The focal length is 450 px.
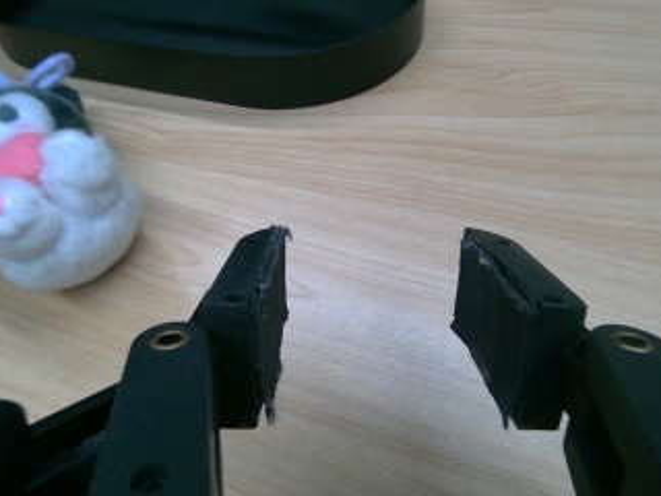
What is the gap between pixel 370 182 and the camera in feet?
0.64

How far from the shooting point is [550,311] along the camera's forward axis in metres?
0.07

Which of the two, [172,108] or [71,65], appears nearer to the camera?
[71,65]

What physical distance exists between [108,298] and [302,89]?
132mm

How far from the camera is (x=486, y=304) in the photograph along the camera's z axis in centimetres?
9.0

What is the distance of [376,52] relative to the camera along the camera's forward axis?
0.728ft

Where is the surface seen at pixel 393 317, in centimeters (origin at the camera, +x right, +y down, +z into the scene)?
(2.2, 2.4, 15.6)

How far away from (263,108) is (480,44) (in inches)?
5.07

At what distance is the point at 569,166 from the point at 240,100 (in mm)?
161

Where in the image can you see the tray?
(209, 52)

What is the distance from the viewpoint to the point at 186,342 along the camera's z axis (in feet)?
0.23

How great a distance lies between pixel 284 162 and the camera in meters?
0.21

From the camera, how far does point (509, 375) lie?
0.263 ft

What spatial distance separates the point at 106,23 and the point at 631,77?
0.32 meters

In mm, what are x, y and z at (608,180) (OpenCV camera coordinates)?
(116, -28, 184)

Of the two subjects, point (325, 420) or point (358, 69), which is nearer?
point (325, 420)

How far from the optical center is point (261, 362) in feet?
0.25

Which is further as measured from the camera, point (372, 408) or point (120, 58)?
point (120, 58)

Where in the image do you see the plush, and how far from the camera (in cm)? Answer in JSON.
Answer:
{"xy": [17, 195], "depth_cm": 13.7}
